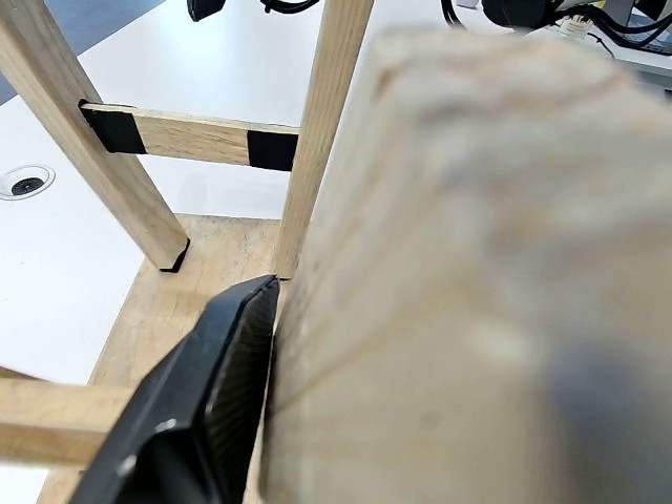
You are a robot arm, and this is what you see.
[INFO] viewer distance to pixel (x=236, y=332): 6.9 cm.
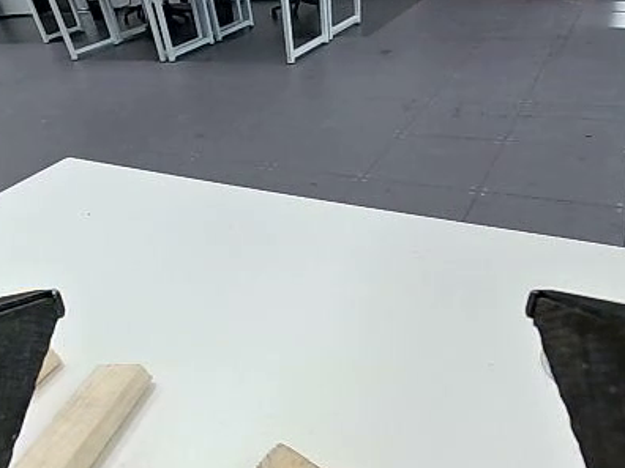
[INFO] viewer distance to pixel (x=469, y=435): 26.9 cm.
